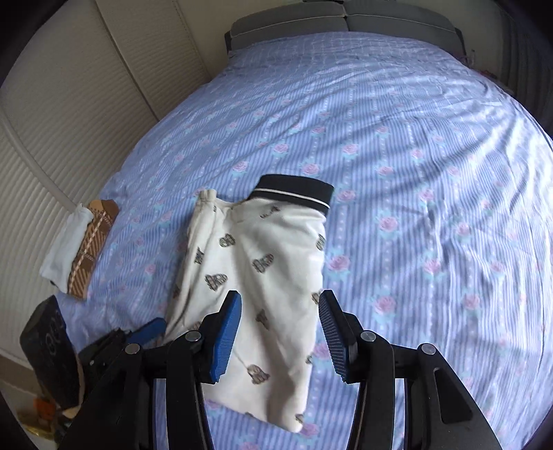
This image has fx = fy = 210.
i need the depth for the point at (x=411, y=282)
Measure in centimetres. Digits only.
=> 17.7
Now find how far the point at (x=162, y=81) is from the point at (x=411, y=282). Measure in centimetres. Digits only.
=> 188.3
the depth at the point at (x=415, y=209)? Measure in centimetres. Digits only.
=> 20.7
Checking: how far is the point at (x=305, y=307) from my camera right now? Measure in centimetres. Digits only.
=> 18.0
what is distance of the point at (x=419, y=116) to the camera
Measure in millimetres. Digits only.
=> 289
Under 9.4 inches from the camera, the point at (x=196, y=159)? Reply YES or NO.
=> NO
